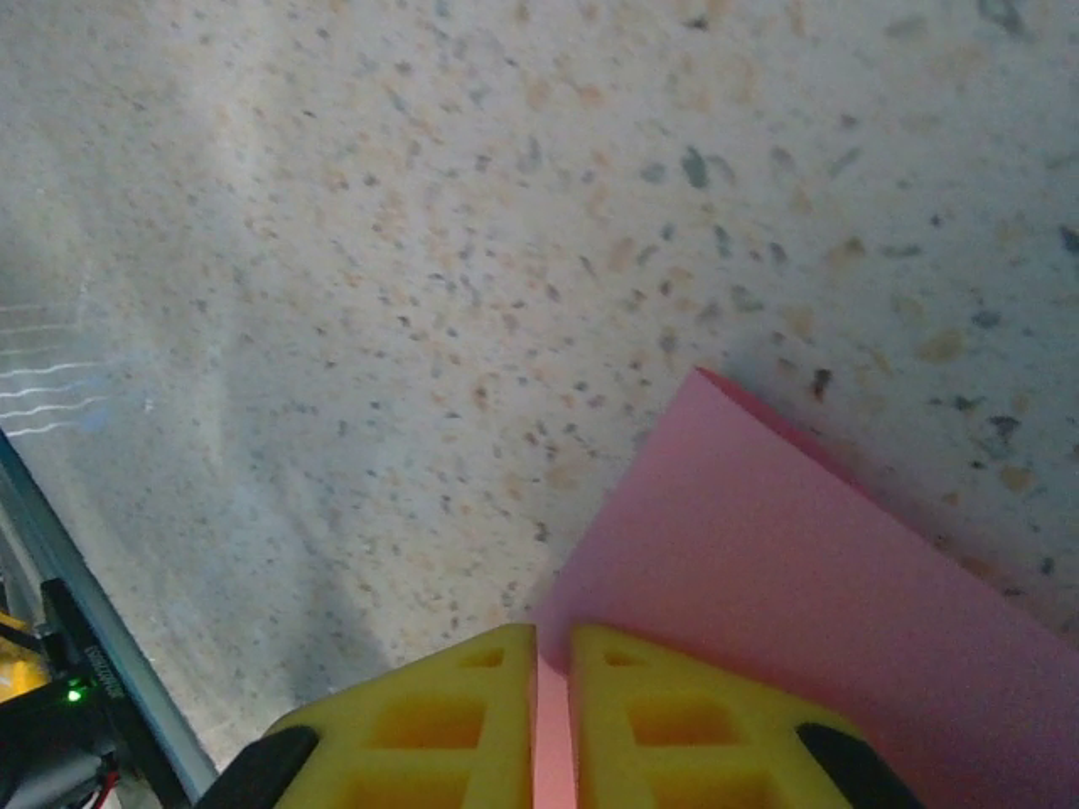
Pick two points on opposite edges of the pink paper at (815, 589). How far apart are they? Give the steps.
Real size ≈ 5.4 cm
Endpoints: (552, 589), (990, 589)
Size in the image = 990 - 552 = 438 px
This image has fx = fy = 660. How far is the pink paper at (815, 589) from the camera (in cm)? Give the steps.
Depth = focal length * real size / size in the image = 660 * 5.4 / 438 = 8.1 cm
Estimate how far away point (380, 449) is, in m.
0.138
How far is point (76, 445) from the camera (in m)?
0.317
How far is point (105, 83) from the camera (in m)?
0.202
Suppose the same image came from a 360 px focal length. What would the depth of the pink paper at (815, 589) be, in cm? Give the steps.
Depth = focal length * real size / size in the image = 360 * 5.4 / 438 = 4.4 cm
